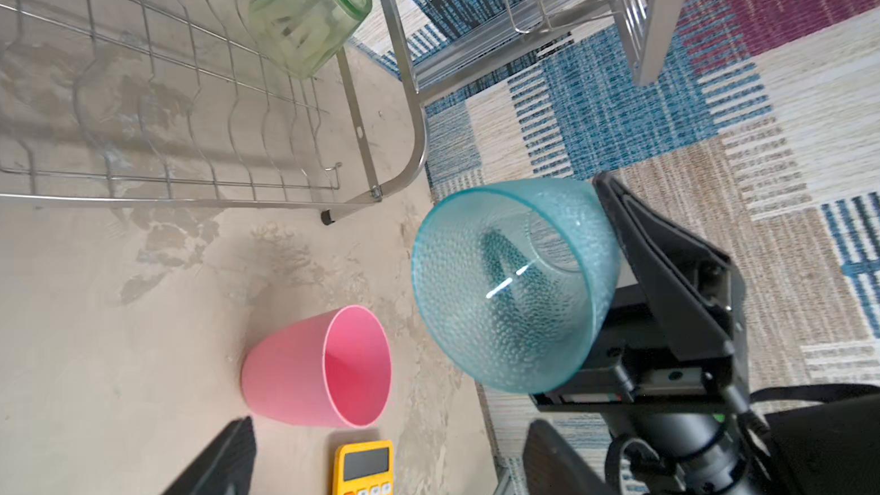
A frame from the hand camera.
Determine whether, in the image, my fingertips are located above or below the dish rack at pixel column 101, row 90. The fingertips appear below the dish rack at pixel column 101, row 90 in the image.
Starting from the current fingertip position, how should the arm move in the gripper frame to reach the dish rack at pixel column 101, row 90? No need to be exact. 204 millimeters left, 46 millimeters up and 226 millimeters forward in the gripper frame.
